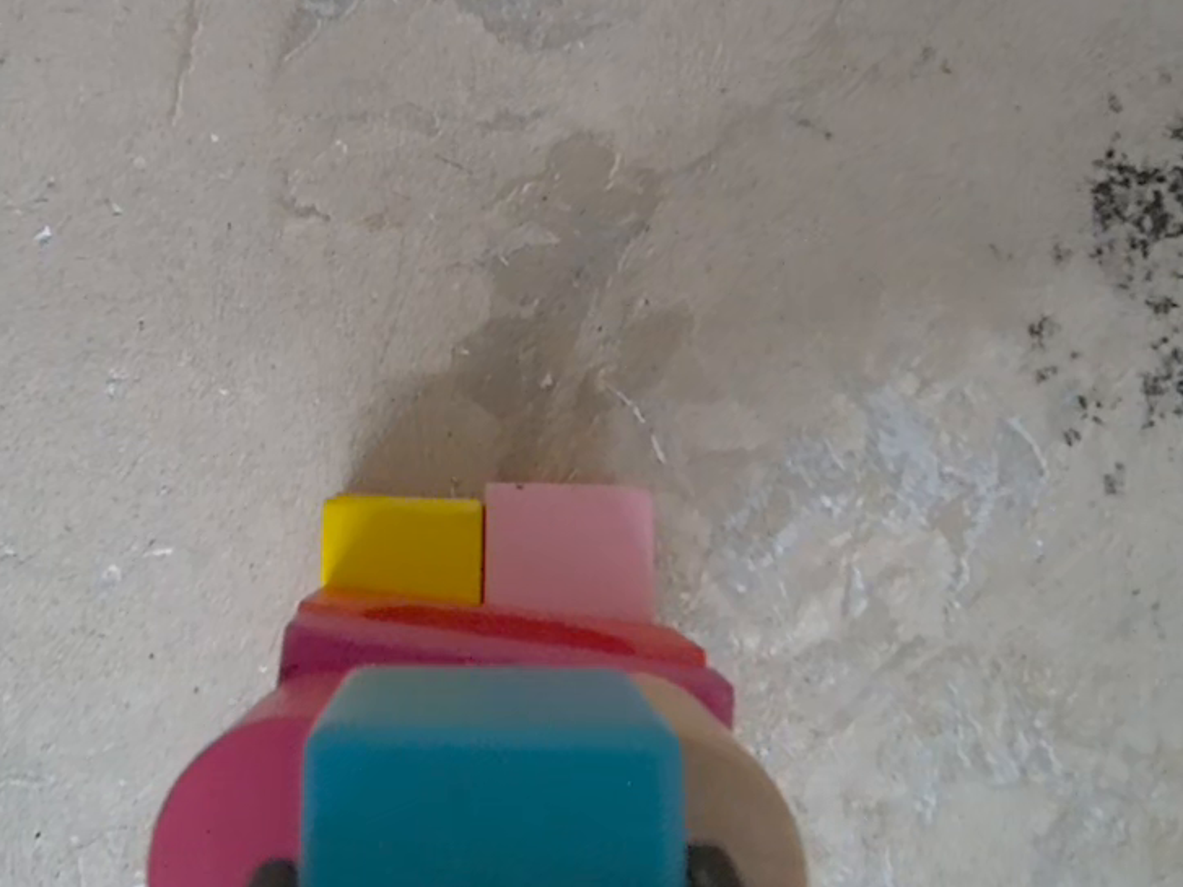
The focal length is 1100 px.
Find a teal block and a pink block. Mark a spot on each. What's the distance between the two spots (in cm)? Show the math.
Teal block: pixel (497, 785), depth ≈ 8.5 cm
Pink block: pixel (562, 534), depth ≈ 19.1 cm
Gap in the image plane ≈ 1.5 cm
Depth gap = 19.1 - 8.5 = 10.6 cm
Distance = √(gap in the image plane² + depth gap²) = √(1.5² + 10.6²) = 10.7 cm
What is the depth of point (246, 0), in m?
0.234
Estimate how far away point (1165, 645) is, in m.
0.216
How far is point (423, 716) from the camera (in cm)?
8.9
